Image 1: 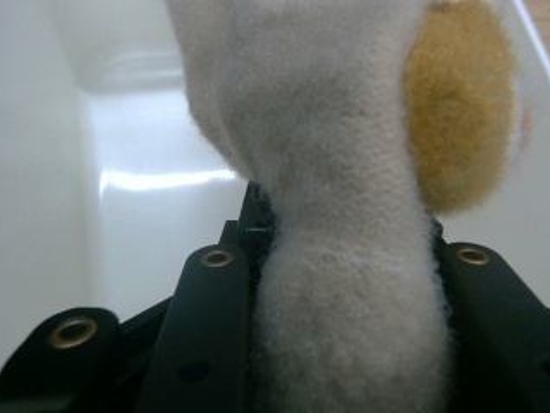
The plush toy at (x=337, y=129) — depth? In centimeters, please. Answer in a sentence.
The distance between the lens and the plush toy at (x=337, y=129) is 6.8 centimetres.

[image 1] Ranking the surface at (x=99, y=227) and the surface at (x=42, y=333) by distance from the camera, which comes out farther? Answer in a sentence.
Comparing how far the surface at (x=99, y=227) and the surface at (x=42, y=333) are from the camera, the farther is the surface at (x=99, y=227).

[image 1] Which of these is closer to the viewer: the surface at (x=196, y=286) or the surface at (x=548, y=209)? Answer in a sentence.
Looking at the surface at (x=196, y=286) and the surface at (x=548, y=209), the camera sits closer to the surface at (x=196, y=286).

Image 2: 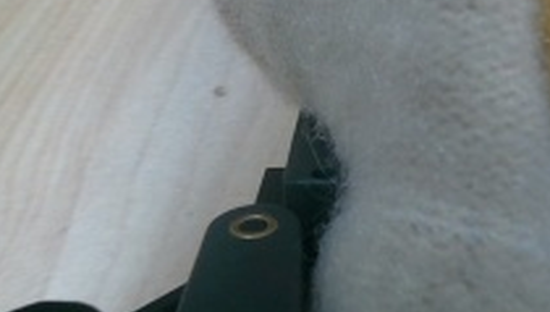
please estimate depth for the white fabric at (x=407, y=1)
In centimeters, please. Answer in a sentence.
The camera is separated from the white fabric at (x=407, y=1) by 6.8 centimetres.

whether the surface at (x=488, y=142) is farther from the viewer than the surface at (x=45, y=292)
No

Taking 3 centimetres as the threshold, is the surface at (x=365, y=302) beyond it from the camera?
Yes

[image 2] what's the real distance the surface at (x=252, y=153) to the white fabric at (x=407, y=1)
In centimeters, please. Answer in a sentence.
The white fabric at (x=407, y=1) lies at a distance from the surface at (x=252, y=153) of about 12.0 centimetres.

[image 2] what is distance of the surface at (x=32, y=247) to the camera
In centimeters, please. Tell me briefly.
The camera depth at the surface at (x=32, y=247) is 18.2 centimetres.

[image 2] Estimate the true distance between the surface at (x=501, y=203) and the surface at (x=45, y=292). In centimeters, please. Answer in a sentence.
The surface at (x=45, y=292) lies at a distance from the surface at (x=501, y=203) of about 14.9 centimetres.

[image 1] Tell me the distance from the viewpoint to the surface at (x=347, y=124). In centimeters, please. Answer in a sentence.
Along the camera's viewing axis, the surface at (x=347, y=124) is 6.7 centimetres out.

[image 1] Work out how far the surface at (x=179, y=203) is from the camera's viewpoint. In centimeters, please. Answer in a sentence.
The distance between the lens and the surface at (x=179, y=203) is 20.4 centimetres.

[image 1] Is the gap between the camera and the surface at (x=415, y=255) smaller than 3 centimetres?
No

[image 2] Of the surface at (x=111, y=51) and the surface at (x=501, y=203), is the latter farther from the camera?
No

